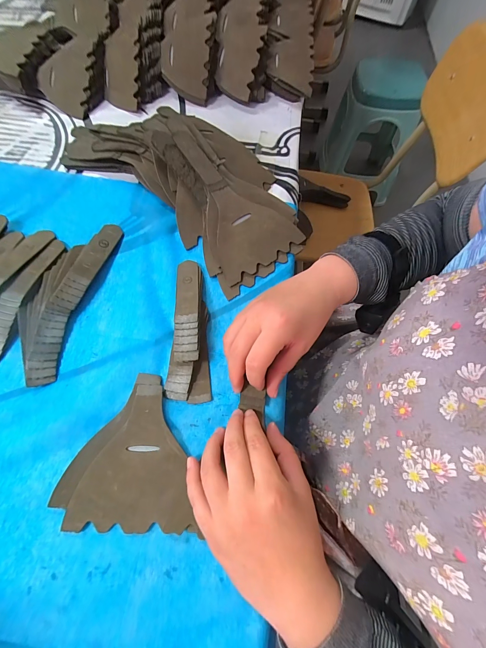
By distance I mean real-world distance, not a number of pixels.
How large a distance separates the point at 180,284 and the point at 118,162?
235 millimetres

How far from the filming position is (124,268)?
1.151 feet

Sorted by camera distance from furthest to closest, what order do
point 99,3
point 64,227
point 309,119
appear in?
point 309,119, point 99,3, point 64,227

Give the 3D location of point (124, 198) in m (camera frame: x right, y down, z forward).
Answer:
(-0.169, -0.177, 0.393)

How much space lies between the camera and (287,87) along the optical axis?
48.4cm

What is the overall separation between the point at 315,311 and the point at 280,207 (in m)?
0.19

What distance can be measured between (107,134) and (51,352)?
33.8 centimetres

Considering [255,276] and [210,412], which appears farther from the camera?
[255,276]

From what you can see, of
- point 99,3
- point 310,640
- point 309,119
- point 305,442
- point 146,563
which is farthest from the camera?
point 309,119

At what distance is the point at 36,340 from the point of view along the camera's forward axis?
29.5 centimetres

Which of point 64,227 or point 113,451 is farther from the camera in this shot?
point 64,227

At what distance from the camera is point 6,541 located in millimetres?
242

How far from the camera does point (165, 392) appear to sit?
288 millimetres

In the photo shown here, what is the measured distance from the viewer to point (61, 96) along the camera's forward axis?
475mm

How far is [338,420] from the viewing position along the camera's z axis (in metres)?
0.30

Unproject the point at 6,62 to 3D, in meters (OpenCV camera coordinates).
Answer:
(-0.393, -0.435, 0.460)

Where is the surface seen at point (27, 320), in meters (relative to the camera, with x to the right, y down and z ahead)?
(-0.238, -0.003, 0.306)

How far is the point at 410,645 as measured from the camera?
225 mm

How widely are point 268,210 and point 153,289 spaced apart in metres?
0.18

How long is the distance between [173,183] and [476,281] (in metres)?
0.35

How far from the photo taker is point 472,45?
586 mm

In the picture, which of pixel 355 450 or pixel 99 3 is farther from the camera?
pixel 99 3

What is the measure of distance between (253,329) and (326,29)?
196.1 cm
